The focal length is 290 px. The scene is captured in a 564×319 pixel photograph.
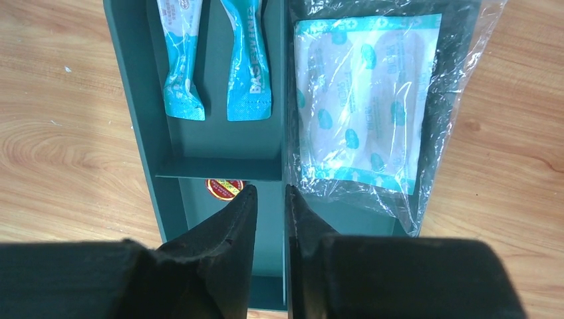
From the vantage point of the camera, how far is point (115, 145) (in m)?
0.187

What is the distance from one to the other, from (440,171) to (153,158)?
0.560ft

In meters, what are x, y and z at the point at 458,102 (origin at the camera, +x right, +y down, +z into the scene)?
(0.096, -0.030, 0.152)

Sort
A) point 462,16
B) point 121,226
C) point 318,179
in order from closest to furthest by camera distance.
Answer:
point 462,16
point 318,179
point 121,226

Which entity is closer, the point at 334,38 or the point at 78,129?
the point at 334,38

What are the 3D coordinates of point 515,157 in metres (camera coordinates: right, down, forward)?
(0.138, 0.000, 0.165)

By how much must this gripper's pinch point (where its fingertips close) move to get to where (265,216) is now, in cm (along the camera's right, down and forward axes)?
(-0.3, 2.3, 5.0)

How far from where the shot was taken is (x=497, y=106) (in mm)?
153

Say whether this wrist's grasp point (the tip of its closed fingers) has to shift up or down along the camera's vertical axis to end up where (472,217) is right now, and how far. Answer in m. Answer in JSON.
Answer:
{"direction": "down", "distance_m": 0.021}

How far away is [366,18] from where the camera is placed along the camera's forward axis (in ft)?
0.439

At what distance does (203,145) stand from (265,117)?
45 mm

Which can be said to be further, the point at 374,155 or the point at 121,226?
the point at 121,226

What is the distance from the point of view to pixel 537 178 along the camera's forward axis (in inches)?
6.67

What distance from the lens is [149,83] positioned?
0.504 feet

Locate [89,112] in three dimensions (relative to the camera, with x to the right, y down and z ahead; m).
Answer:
(-0.119, -0.028, 0.178)

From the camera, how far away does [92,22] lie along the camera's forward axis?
6.05 inches

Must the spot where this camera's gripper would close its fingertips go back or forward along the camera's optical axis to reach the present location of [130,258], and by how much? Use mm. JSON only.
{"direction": "back", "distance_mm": 113}

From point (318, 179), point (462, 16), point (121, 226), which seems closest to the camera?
point (462, 16)

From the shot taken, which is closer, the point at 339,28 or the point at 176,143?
the point at 339,28

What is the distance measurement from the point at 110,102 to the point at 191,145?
0.055 metres

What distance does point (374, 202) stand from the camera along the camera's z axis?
0.174m

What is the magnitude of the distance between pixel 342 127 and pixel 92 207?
0.629ft

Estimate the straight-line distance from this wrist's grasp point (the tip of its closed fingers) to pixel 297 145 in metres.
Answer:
0.037

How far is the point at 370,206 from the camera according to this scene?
0.578ft

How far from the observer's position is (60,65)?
16.6 centimetres

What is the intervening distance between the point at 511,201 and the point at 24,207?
1.140 feet

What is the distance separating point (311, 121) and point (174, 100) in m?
0.078
